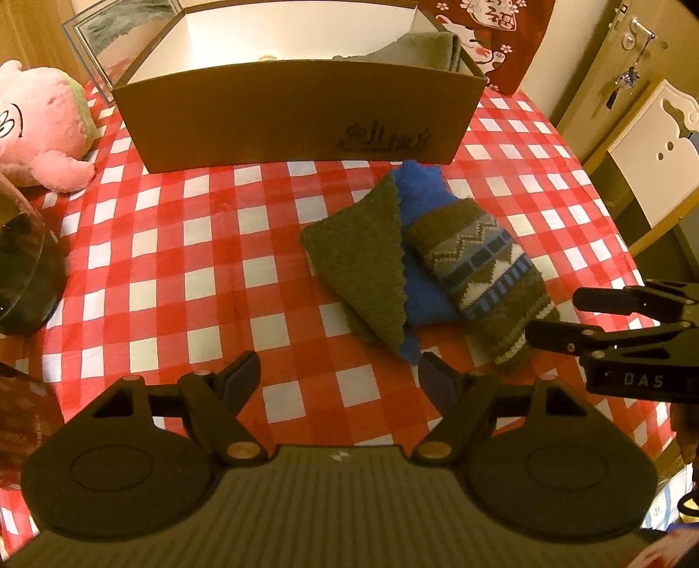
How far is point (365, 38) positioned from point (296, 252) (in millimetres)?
365

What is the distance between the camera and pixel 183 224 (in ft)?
0.917

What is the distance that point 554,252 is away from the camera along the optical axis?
0.295m

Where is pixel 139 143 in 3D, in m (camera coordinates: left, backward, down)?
(0.201, -0.262, -0.134)

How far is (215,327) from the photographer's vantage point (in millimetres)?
241

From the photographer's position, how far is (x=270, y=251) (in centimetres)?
27.5

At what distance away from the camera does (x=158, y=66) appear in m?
0.278

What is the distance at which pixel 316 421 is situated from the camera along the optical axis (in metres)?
0.214

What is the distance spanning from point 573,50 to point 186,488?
1133 millimetres

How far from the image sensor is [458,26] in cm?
35.4

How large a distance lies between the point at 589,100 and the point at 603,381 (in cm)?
97.7

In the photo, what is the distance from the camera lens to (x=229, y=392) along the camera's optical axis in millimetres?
105

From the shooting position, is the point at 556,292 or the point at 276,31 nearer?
the point at 556,292

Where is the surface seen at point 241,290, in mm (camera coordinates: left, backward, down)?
(80, -257, 10)

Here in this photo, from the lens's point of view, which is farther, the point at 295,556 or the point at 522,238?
the point at 522,238

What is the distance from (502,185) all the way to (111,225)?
43.1cm

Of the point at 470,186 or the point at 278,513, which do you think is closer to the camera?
the point at 278,513

